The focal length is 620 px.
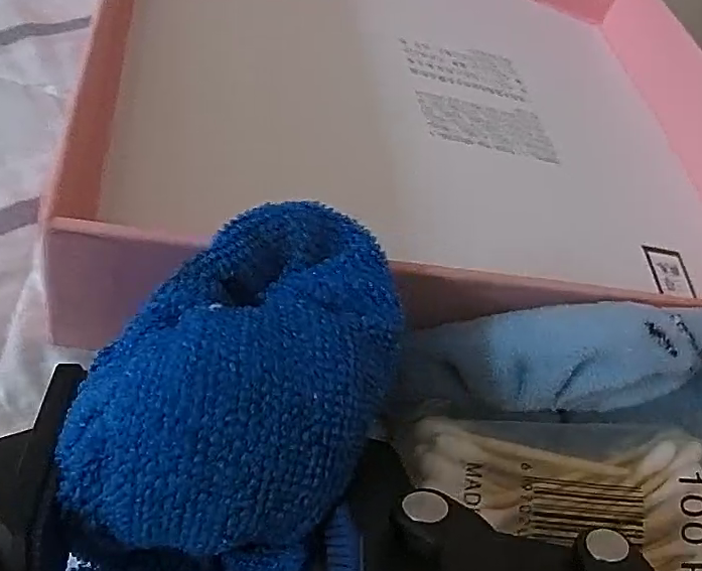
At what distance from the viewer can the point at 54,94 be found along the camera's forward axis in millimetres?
199

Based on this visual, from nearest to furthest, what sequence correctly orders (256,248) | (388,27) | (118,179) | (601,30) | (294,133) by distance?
1. (256,248)
2. (118,179)
3. (294,133)
4. (388,27)
5. (601,30)

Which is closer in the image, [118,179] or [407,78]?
[118,179]

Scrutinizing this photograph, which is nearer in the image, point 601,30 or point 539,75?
point 539,75

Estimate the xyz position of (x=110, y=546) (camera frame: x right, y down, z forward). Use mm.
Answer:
(-31, 37, 79)

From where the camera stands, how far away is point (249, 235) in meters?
0.10

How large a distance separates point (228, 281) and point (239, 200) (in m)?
0.11

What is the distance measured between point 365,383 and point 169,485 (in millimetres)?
30

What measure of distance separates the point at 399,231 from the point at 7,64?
0.15 meters

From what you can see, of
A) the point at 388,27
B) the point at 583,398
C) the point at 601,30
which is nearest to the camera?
the point at 583,398

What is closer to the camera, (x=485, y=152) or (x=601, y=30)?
(x=485, y=152)

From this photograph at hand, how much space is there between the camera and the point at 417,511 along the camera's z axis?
0.08m

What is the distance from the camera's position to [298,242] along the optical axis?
0.10m

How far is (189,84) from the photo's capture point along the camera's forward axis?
0.736 feet

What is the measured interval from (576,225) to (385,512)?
21.7 centimetres

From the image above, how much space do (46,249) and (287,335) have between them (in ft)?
0.20

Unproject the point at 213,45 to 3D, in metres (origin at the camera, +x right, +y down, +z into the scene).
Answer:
(-0.053, -0.097, 0.242)

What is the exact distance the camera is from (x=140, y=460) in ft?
0.25

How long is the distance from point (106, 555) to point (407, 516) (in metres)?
0.04

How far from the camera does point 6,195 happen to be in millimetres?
169

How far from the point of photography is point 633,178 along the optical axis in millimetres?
315

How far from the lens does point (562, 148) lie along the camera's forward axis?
0.30 meters

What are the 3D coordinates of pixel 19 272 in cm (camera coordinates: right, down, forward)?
(-9.1, -0.3, 15.9)
